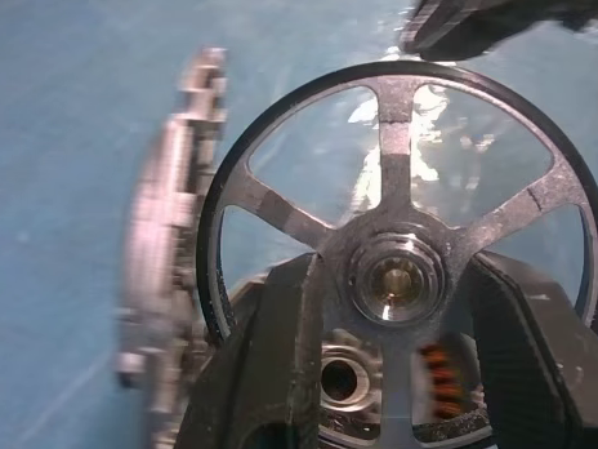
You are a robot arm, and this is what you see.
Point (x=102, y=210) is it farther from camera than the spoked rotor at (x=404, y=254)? yes
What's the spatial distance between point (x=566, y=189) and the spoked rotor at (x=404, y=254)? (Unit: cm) 3.3 cm
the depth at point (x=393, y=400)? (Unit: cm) 10.1 cm
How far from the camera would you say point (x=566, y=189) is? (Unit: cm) 9.2 cm
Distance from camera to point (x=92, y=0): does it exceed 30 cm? yes
